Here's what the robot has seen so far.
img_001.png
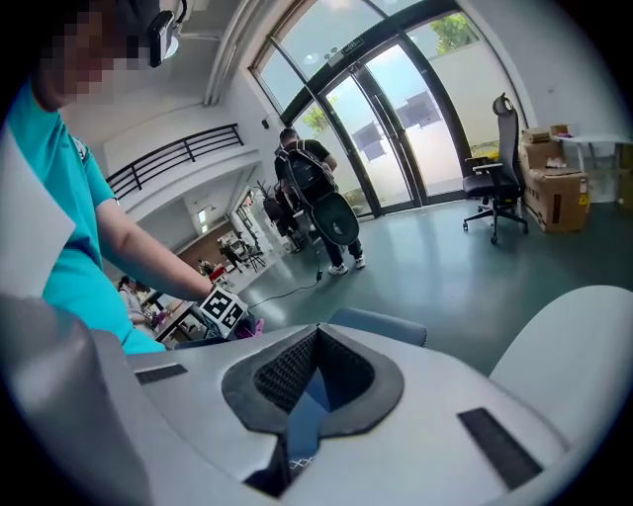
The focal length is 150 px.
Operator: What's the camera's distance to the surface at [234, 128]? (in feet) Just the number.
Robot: 9.8
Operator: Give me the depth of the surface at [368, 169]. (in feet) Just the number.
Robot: 7.6
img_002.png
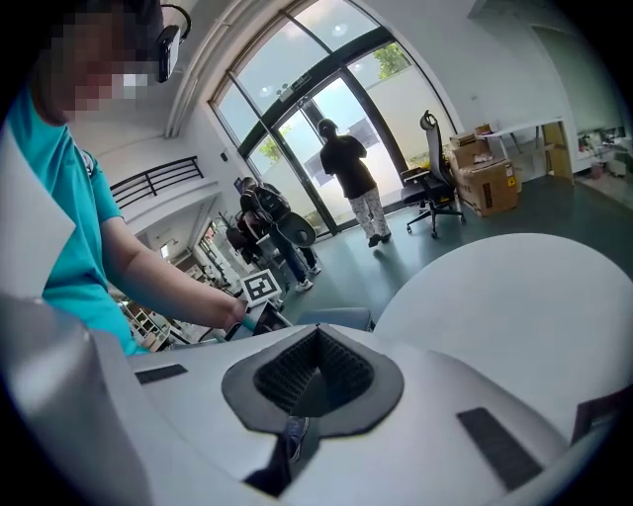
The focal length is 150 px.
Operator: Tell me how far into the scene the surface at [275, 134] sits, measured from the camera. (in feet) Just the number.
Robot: 7.8
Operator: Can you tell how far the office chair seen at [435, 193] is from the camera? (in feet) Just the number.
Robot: 3.8
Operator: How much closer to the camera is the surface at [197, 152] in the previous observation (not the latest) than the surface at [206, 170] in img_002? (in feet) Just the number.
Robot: 2.0
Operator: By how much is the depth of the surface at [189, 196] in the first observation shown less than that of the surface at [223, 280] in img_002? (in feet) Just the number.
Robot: 8.8
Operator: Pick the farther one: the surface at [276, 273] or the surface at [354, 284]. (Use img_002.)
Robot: surface at [276, 273]
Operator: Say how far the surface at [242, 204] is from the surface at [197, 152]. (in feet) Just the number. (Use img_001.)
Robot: 10.6
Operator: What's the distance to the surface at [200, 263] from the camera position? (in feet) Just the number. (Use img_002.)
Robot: 19.8
